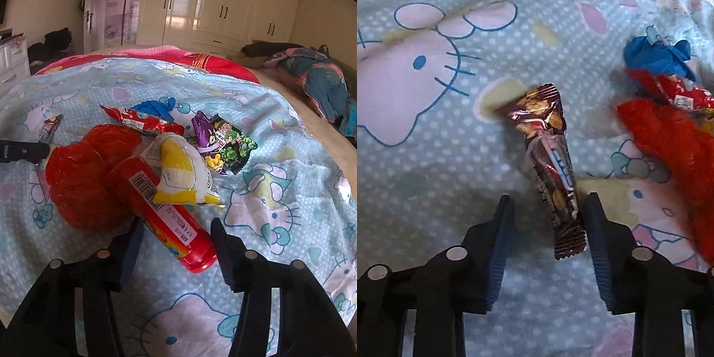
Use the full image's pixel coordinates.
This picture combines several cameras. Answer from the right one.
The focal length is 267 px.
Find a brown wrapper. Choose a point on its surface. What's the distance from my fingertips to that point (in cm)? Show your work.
Where the fingertips would meet: pixel (545, 211), depth: about 13.1 cm
Brown wrapper: pixel (550, 161), depth: about 11.5 cm
Forward = object depth - fingertip depth = 11.5 - 13.1 = -1.6 cm
Right of the fingertips: about 0.2 cm
Down from the fingertips: about -2.6 cm
Total distance = sqrt(forward^2 + right^2 + down^2) = sqrt((-1.6)^2 + 0.2^2 + (-2.6)^2) = 3.1 cm
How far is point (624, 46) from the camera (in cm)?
20.2
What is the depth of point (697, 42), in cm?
27.4
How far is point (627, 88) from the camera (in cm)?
18.4
